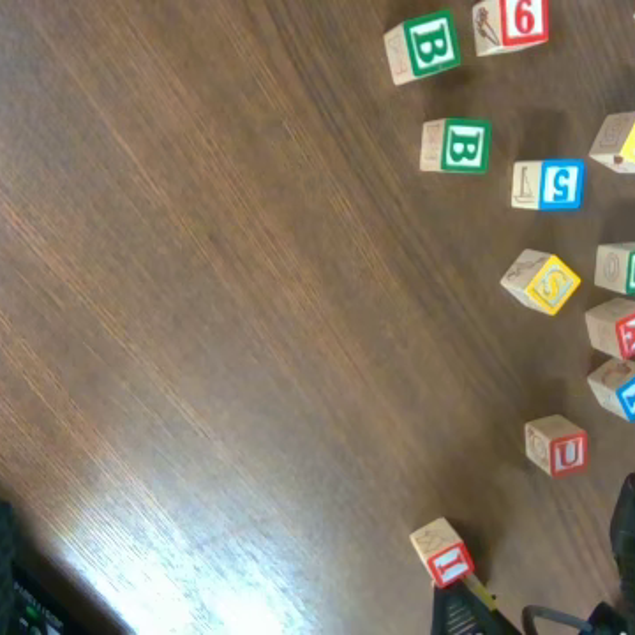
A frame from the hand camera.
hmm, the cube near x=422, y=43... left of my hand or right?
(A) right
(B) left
A
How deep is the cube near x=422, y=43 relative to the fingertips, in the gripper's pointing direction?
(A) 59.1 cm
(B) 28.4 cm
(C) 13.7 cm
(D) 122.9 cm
B
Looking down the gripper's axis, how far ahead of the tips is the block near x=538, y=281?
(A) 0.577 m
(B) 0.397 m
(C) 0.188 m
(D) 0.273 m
D
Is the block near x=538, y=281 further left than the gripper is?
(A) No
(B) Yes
A
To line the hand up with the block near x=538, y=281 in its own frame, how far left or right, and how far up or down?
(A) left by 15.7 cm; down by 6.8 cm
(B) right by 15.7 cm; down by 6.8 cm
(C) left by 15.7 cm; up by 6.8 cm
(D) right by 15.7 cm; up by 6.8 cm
B
